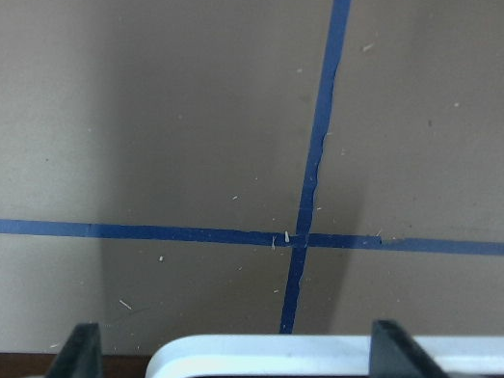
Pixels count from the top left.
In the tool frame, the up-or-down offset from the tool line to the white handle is 0.007 m down.
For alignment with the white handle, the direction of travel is left.
